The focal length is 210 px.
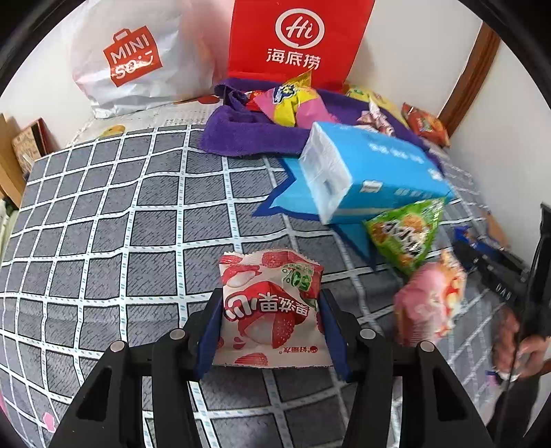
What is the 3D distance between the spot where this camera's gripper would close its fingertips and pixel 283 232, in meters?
0.053

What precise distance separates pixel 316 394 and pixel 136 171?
0.242 m

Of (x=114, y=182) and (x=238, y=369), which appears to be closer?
(x=238, y=369)

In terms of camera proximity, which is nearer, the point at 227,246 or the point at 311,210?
the point at 227,246

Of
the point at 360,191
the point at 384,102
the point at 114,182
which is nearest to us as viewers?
the point at 360,191

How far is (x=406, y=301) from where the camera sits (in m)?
0.099

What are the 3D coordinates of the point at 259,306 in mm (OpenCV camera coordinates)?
(-6, 30, 93)

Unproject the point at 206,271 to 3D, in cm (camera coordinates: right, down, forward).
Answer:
(-4.4, 2.1, 13.7)

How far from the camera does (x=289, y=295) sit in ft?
0.323

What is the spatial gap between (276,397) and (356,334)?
64mm

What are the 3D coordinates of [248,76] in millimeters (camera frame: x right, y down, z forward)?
(-43, -290, 293)

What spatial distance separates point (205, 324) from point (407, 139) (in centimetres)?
40.8

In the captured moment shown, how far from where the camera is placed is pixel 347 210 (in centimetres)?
16.2

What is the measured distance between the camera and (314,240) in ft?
0.544

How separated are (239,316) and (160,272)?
0.239 feet

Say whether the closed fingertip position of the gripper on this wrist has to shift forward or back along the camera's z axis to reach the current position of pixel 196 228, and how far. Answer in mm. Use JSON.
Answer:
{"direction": "forward", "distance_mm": 24}

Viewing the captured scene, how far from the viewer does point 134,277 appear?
12.3 cm

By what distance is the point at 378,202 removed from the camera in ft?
0.516

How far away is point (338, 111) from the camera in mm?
334

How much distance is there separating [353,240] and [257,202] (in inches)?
3.51

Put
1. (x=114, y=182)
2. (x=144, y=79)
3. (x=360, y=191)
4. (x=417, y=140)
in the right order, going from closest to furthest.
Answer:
1. (x=360, y=191)
2. (x=114, y=182)
3. (x=144, y=79)
4. (x=417, y=140)

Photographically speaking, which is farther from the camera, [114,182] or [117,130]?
[117,130]

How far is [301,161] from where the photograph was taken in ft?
0.697

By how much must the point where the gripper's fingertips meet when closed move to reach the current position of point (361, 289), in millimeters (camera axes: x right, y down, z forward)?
(69, 4, 18)

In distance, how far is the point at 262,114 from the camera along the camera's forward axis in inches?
10.53

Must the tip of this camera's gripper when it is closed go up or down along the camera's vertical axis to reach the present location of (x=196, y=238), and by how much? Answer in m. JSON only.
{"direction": "up", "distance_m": 0.035}

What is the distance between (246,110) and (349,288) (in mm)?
250
